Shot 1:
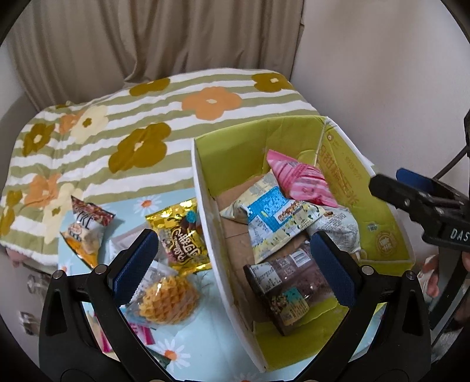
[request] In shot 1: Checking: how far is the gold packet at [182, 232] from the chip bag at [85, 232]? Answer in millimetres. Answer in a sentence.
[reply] The 3D distance between the gold packet at [182, 232] and the chip bag at [85, 232] comes to 184 mm.
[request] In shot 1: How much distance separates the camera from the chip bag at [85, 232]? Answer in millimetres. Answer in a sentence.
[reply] The estimated depth of the chip bag at [85, 232] from the camera is 223 mm.
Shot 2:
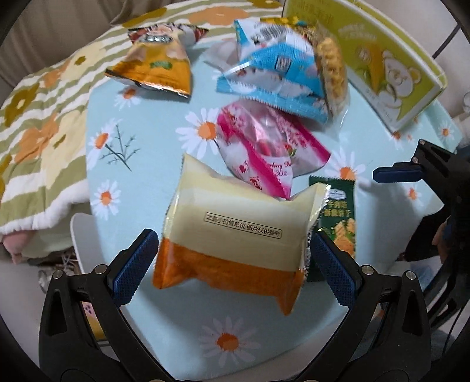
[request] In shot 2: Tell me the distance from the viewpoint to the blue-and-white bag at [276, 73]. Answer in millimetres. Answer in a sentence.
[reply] Measured from the camera, the blue-and-white bag at [276, 73] is 121 mm away.
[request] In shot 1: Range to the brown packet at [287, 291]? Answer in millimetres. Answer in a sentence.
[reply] The brown packet at [287, 291] has a depth from the camera of 187 mm.
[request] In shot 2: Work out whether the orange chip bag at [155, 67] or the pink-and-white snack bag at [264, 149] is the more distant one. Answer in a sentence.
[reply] Comparing the orange chip bag at [155, 67] with the pink-and-white snack bag at [264, 149], the object at greater depth is the orange chip bag.
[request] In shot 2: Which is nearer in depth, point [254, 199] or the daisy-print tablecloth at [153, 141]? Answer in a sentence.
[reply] Comparing how far point [254, 199] and the daisy-print tablecloth at [153, 141] are from the camera, the nearer is point [254, 199].
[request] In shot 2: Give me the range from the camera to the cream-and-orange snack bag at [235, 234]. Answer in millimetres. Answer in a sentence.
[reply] From where the picture was taken, the cream-and-orange snack bag at [235, 234] is about 95 mm away.
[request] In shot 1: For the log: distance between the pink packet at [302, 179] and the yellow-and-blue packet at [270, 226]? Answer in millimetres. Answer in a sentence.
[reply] In the real scene, the pink packet at [302, 179] and the yellow-and-blue packet at [270, 226] are separated by 88 mm, point to point.
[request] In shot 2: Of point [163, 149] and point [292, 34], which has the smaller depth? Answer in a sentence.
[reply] Weighing point [163, 149] against point [292, 34] for camera distance, the nearer is point [292, 34].
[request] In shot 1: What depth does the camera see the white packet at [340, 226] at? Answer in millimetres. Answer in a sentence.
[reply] The white packet at [340, 226] is at a depth of 218 mm.
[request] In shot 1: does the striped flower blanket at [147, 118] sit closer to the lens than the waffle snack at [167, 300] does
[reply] no
